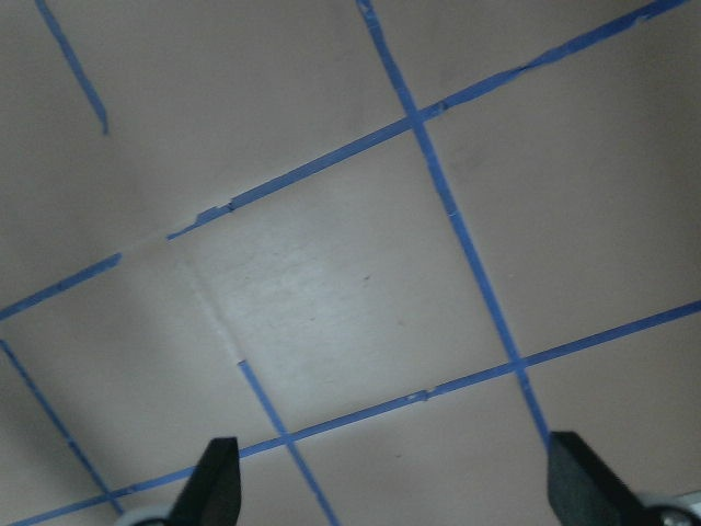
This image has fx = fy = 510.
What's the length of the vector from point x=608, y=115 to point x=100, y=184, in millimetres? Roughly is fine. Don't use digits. Four hundred thirty-seven millimetres.
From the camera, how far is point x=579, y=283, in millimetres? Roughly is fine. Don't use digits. Four hundred thirty-eight millimetres.
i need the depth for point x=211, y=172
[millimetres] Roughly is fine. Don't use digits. Four hundred forty-nine millimetres.
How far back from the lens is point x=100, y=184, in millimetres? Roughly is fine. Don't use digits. Four hundred sixty-six millimetres.
